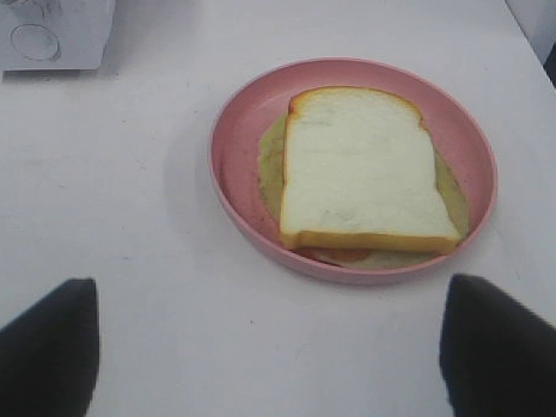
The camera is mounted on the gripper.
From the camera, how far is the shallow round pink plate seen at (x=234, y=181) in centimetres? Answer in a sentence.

I'd estimate 44.3cm.

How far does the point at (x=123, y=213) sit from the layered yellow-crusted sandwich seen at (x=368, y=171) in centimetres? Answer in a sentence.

The distance is about 17.8cm.

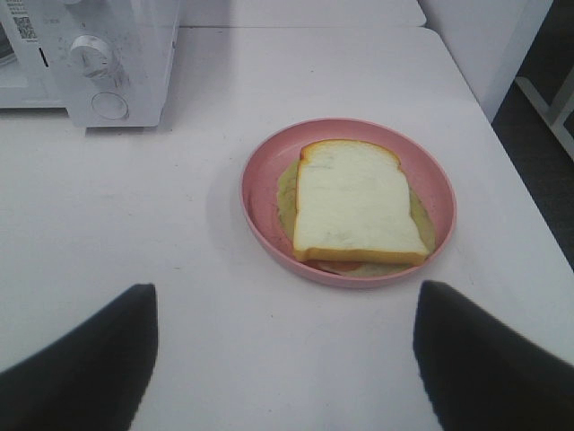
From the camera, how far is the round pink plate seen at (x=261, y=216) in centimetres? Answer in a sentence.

I'd estimate 44.1cm.

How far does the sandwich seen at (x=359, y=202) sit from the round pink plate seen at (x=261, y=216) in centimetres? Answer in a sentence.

The distance is about 10.0cm.

